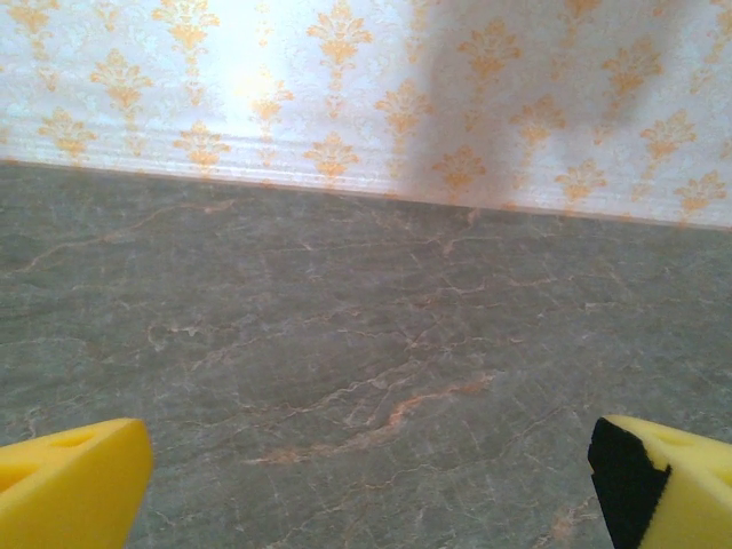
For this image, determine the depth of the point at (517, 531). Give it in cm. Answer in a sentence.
The camera sees the point at (517, 531) at a depth of 25.1 cm.
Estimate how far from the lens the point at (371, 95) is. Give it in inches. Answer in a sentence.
The range from the camera to the point at (371, 95) is 17.9 in.
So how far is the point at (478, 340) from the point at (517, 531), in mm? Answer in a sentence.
Measured in 3D, the distance from the point at (478, 340) to the point at (517, 531) is 142 mm.
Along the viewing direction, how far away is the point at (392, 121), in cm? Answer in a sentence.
The distance between the lens and the point at (392, 121) is 47.1 cm.
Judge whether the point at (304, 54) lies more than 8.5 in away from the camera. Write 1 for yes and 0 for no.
1
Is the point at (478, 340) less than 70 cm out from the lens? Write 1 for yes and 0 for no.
1
